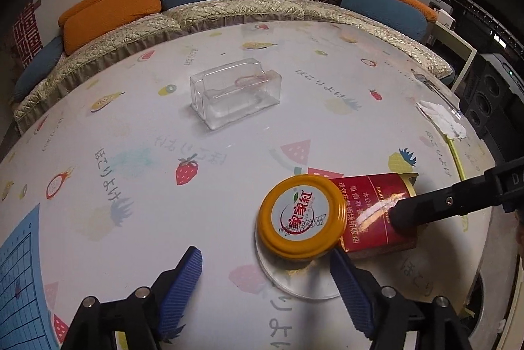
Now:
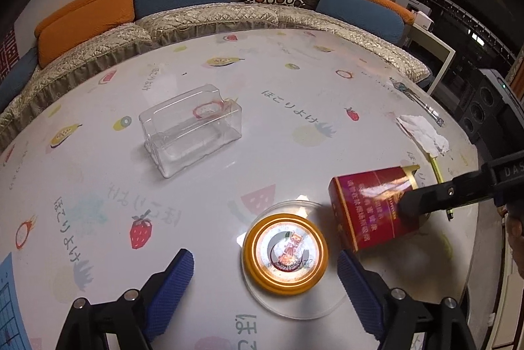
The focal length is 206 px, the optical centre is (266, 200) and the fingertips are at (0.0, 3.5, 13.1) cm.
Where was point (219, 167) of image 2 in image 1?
[259, 124]
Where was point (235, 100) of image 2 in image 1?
[275, 71]
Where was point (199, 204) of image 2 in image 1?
[243, 150]
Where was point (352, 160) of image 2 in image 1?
[376, 130]
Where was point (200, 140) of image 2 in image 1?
[244, 102]
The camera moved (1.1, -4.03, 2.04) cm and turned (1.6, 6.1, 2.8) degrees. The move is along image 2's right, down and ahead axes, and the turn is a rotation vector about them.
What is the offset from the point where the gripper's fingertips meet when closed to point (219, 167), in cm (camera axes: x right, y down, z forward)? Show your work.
Same point in image 1: (259, 124)
Lens distortion: too large to triangulate
Estimated depth: about 17.3 cm
Right of the camera = (x - centre x) * depth / focal length = (219 - 266) * 17.3 / 206 = -3.9 cm
Down from the camera = (y - centre y) * depth / focal length = (167 - 200) * 17.3 / 206 = -2.8 cm
Offset = (right, down, depth) - fingertips = (-3.9, -2.8, 17.3) - (0.0, 3.5, 13.1) = (-3.9, -6.3, 4.2) cm
Would closing now pinch that exact spot? no
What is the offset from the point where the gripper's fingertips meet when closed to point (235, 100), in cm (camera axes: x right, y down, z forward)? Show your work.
Same point in image 1: (275, 71)
Lens distortion: too large to triangulate
Estimated depth: about 22.6 cm
Right of the camera: about -3.7 cm
Down from the camera: about -12.1 cm
Offset = (right, down, depth) - fingertips = (-3.7, -12.1, 22.6) - (0.0, 3.5, 13.1) = (-3.7, -15.6, 9.5) cm
Would closing now pinch that exact spot? no
